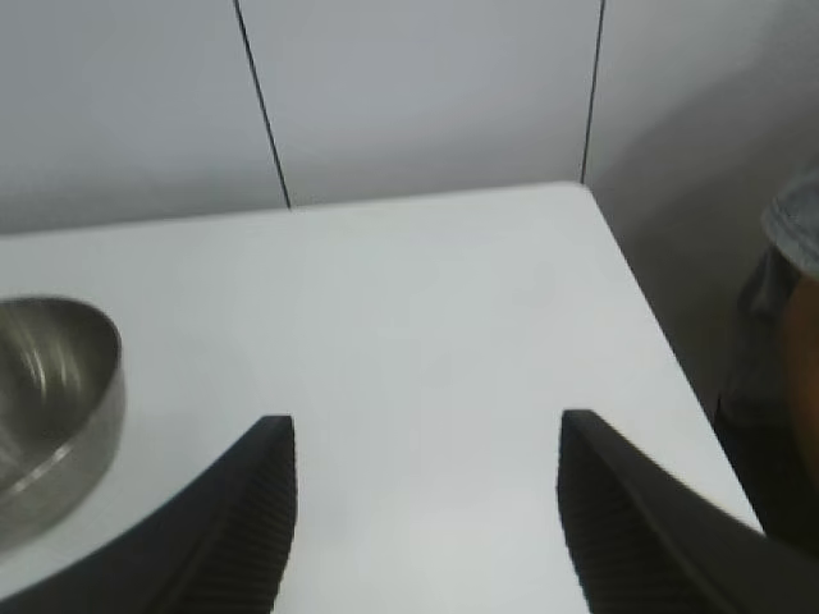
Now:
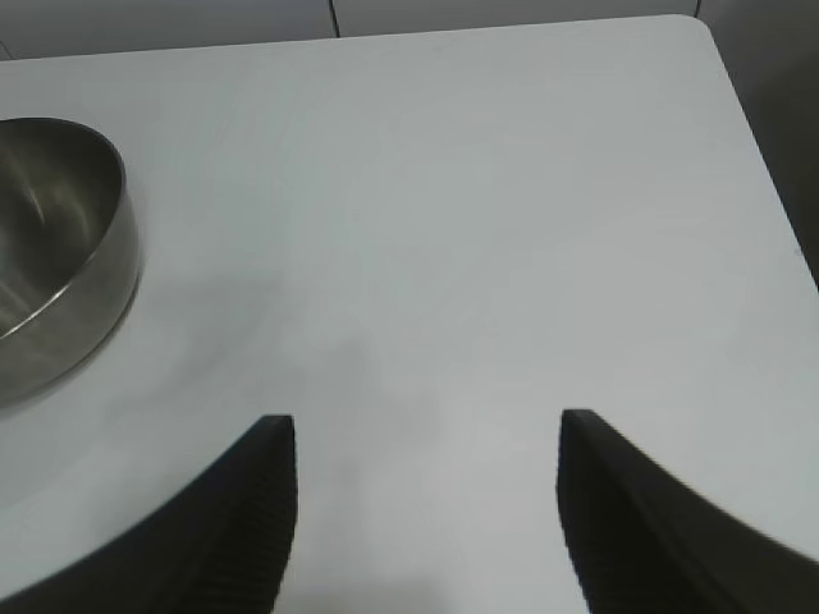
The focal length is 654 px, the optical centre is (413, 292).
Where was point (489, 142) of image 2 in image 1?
[424, 293]
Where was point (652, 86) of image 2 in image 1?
[551, 241]
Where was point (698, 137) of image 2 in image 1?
[590, 282]
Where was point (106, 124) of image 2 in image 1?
[88, 292]
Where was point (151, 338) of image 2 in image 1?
[141, 483]
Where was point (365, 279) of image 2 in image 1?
[328, 417]
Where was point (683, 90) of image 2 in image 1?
[576, 244]
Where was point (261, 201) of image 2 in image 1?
[233, 353]
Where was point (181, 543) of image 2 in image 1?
on the gripper
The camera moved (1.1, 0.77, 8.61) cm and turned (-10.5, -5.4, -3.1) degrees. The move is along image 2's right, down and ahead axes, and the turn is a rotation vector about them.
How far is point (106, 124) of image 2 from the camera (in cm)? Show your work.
Match in image 1: (88, 292)
Lens distortion: small
Without the rotation = (88, 292) rotated by (10.5, 5.4, 3.1) degrees = (160, 158)
Shift in x = 160 - 106 = 54 px
Pixels from centre = 160 - 413 = -253 px
Depth = (focal length * move right - pixels from centre * move ahead) / shift = (654 * 1.1 - (-253) * 8.61) / 54 = (719.4 - (-2178.33)) / 54 = 2897.73 / 54 = 53.7 cm
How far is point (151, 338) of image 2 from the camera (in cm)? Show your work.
Match in image 1: (141, 483)
Lens distortion: small
Without the rotation = (141, 483) rotated by (10.5, 5.4, 3.1) degrees = (212, 342)
Shift in x = 212 - 151 = 61 px
Pixels from centre = 212 - 413 = -201 px
Depth = (focal length * move right - pixels from centre * move ahead) / shift = (654 * 1.1 - (-201) * 8.61) / 61 = (719.4 - (-1730.61)) / 61 = 2450.01 / 61 = 40.2 cm
